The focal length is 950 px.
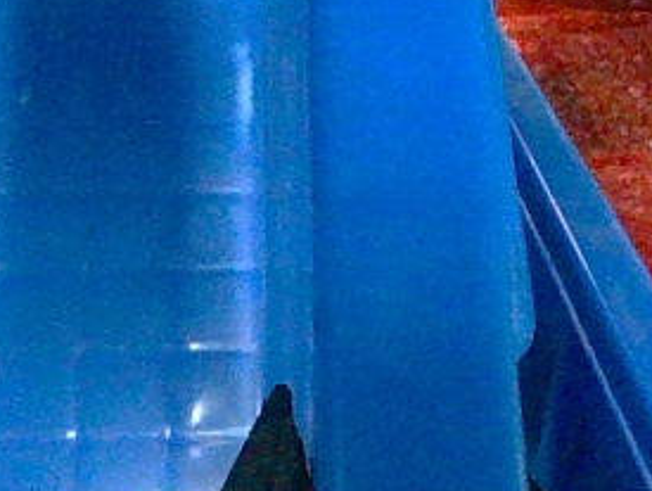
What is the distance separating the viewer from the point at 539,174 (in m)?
0.280

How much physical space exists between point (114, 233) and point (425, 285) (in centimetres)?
17.7

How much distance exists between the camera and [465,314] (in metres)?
0.077

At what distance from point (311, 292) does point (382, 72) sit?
21 mm

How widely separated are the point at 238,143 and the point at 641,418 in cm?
12.2

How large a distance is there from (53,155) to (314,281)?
0.189 metres

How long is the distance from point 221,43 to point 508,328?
0.210 m

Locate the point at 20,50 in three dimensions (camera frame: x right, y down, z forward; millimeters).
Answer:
(-86, -55, 261)

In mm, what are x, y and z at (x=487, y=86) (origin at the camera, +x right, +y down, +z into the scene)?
(14, -14, 83)

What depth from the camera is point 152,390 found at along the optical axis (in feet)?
0.750

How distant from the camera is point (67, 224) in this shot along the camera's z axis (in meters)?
0.244

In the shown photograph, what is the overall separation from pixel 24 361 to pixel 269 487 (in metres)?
0.166

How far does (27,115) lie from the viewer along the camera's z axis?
0.838 ft

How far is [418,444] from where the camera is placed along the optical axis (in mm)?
75

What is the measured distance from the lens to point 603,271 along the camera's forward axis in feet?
0.812

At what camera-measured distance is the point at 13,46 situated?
0.261 metres

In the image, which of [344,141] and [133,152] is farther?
[133,152]

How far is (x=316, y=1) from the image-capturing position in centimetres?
8.6

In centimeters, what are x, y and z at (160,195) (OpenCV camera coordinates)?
(-4.3, -1.3, 24.7)
